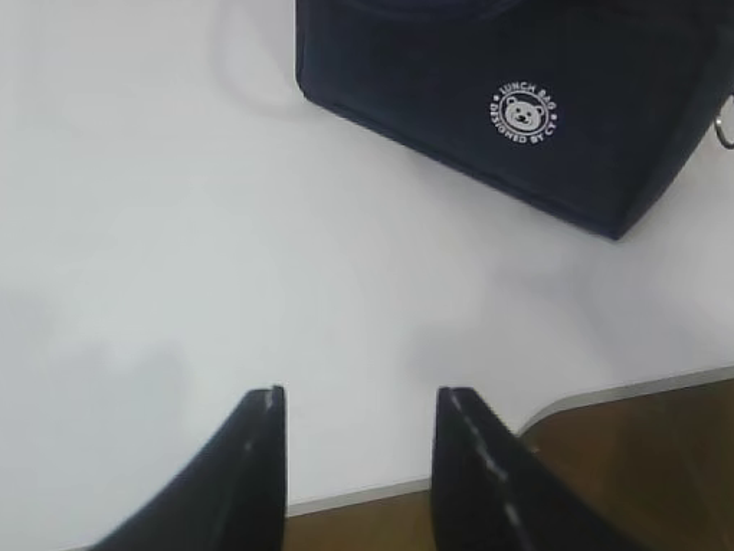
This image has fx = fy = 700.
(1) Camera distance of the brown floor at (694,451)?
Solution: 30.0 cm
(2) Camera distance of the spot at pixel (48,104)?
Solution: 40.0 cm
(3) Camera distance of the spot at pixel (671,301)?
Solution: 33.5 cm
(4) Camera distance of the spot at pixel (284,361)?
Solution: 31.1 cm
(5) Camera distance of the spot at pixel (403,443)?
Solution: 29.2 cm
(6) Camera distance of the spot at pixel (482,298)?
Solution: 33.3 cm
